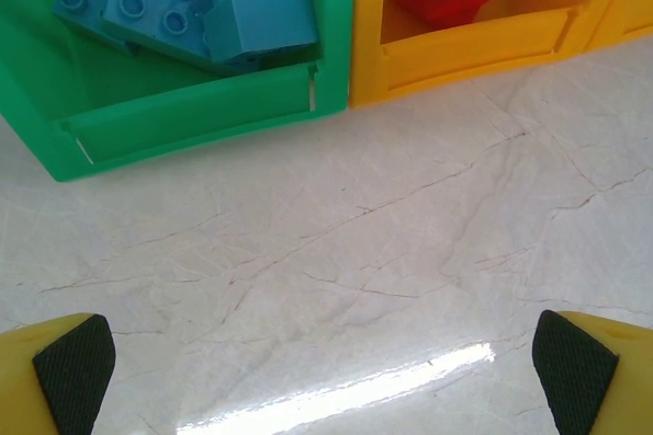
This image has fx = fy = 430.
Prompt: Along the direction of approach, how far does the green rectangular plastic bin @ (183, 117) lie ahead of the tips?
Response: ~3.5 in.

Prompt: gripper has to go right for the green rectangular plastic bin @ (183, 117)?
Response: No.

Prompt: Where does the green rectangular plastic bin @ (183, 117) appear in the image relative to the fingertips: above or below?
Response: Above.

